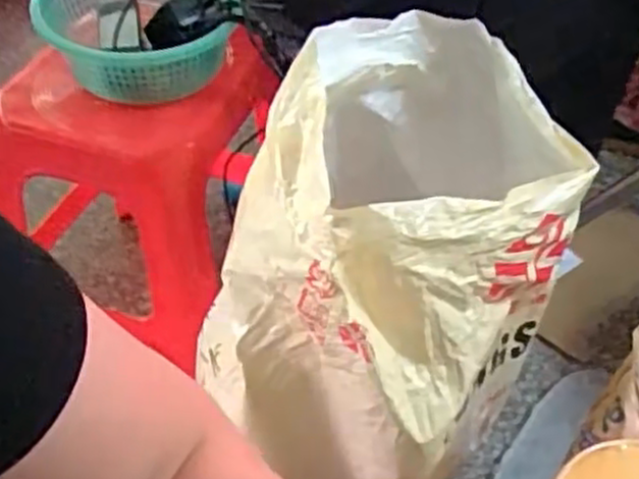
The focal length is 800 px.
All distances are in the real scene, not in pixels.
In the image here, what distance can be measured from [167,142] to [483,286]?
44.0 cm

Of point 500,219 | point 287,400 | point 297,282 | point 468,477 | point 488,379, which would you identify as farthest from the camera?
point 468,477

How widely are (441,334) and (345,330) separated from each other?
0.115 meters

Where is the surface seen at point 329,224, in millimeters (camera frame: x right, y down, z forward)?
(7, -10, 552)

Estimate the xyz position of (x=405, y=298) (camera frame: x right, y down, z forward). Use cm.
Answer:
(7.0, 4.8, 64.8)

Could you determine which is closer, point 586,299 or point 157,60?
point 157,60

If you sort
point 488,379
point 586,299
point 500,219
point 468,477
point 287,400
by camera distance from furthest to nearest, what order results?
point 586,299, point 468,477, point 488,379, point 287,400, point 500,219

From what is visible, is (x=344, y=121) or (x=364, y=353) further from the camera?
(x=344, y=121)

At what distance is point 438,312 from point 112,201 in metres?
0.488

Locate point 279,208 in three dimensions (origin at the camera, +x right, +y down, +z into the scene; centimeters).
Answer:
(-3.0, -2.3, 60.1)

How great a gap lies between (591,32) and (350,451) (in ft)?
1.912

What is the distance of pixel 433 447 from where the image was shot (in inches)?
28.29

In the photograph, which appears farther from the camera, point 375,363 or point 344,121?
point 344,121

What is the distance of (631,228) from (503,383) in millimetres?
860

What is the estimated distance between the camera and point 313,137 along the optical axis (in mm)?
605

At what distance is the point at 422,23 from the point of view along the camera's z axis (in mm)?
840

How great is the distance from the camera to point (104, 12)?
1024 millimetres

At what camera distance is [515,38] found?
1.005 meters

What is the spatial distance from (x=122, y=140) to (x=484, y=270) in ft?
1.587

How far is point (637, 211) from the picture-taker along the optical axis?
5.134 feet

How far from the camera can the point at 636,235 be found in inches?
62.73

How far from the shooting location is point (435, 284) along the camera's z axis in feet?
2.130

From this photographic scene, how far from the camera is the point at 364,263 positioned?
64.3cm
